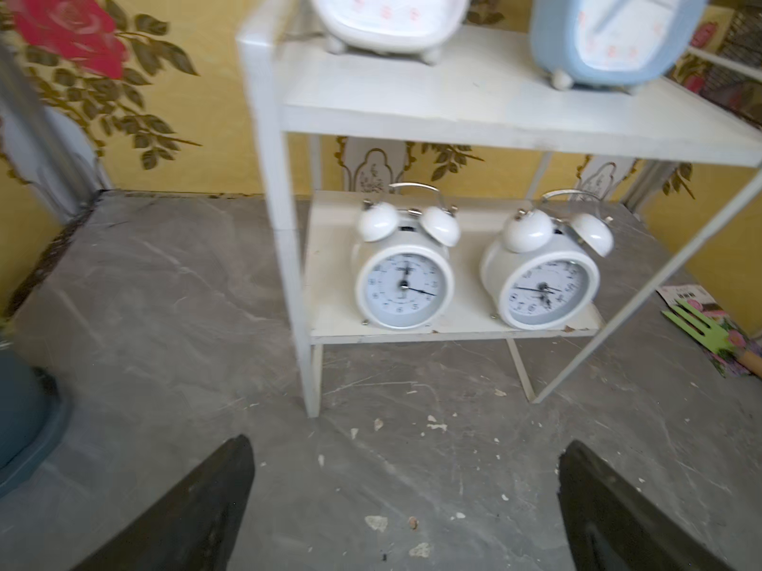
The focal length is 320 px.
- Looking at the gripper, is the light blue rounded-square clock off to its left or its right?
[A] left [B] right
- B
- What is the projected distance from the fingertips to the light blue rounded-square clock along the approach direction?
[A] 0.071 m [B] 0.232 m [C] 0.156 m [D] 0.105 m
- C
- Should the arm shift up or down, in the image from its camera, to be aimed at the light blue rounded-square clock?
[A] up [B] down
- A
